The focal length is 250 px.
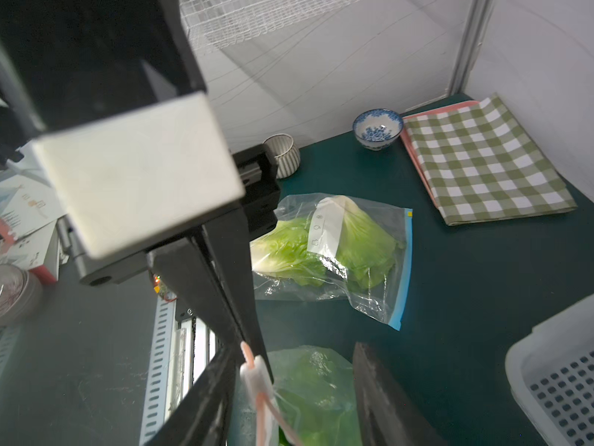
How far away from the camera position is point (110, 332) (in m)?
0.515

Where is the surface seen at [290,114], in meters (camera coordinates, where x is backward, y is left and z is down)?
(-0.670, 0.018, -0.274)

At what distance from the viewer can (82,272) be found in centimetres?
9.4

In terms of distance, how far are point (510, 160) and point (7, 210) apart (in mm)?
1216

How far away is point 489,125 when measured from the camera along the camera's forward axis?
0.626 meters

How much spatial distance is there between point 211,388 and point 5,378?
2.471 feet

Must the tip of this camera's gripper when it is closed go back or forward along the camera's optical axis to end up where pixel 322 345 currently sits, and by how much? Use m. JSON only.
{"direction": "forward", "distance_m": 0.337}

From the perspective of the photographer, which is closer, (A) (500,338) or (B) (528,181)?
(A) (500,338)

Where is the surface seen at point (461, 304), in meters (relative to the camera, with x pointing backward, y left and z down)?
(-0.435, -0.277, 0.129)

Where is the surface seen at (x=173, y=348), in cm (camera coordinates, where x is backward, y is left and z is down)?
(-47.3, 23.5, 22.2)

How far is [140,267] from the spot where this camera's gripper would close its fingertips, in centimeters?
7.9

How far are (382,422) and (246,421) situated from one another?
1.378 feet

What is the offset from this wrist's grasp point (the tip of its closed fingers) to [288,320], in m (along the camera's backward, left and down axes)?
(-0.372, 0.014, 0.119)

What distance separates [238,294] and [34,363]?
68.4cm

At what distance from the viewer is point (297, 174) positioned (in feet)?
2.203

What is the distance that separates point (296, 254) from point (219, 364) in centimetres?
36.2

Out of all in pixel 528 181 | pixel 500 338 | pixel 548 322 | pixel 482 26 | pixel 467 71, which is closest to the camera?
pixel 548 322

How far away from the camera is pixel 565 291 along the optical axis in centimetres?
41.9

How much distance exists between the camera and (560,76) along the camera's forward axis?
482 mm

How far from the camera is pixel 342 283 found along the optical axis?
1.406 feet

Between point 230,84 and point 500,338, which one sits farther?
point 230,84

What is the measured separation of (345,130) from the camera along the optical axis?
742 millimetres

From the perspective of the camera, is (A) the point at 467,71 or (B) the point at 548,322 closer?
(B) the point at 548,322

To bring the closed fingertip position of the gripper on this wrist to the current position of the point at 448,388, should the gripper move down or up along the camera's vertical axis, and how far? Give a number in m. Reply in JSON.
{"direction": "down", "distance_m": 0.176}

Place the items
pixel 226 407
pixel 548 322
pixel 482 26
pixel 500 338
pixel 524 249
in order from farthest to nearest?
pixel 482 26, pixel 524 249, pixel 500 338, pixel 548 322, pixel 226 407

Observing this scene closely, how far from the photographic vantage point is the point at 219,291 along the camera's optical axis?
0.118m
